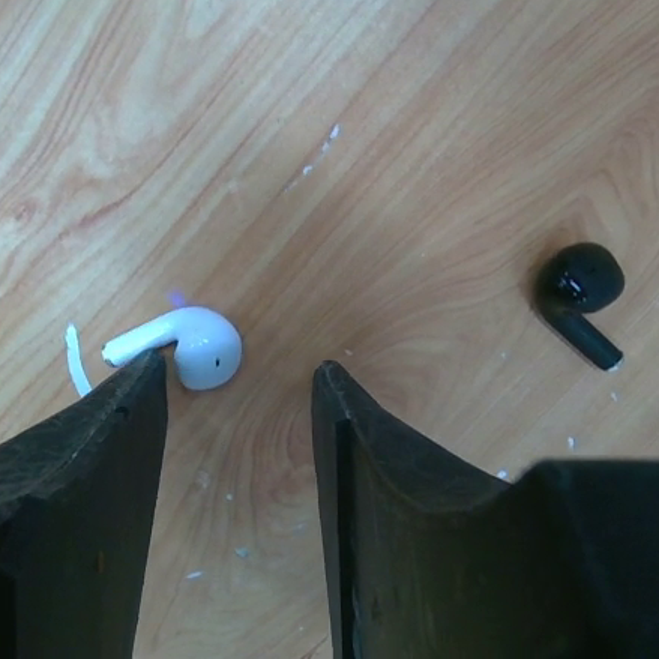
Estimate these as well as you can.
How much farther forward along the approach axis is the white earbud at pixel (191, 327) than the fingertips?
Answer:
0.008 m
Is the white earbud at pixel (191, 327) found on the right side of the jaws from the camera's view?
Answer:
no
